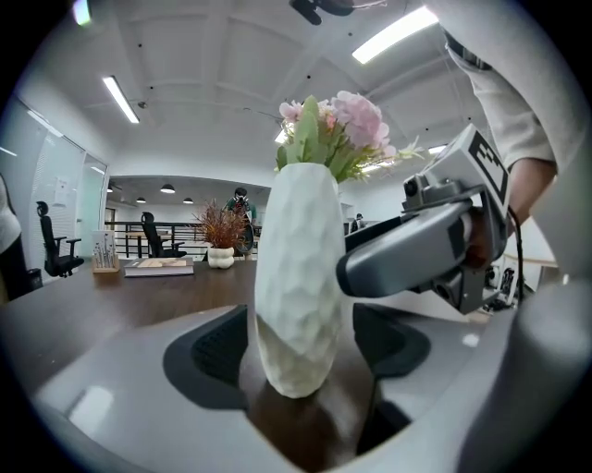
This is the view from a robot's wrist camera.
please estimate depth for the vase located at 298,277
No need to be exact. 8 cm
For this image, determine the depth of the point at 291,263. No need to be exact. 8 cm
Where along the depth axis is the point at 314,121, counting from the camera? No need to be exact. 8 cm
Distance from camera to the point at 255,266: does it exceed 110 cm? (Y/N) N
